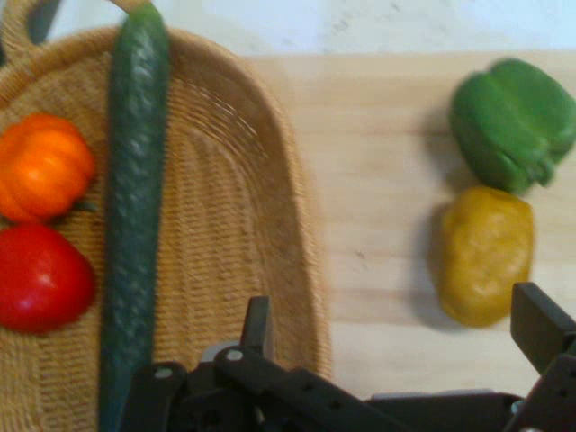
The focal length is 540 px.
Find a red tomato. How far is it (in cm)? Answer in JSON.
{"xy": [40, 280], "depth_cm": 34.7}
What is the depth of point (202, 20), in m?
0.467
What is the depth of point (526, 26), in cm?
42.3
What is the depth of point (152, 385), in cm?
11.7
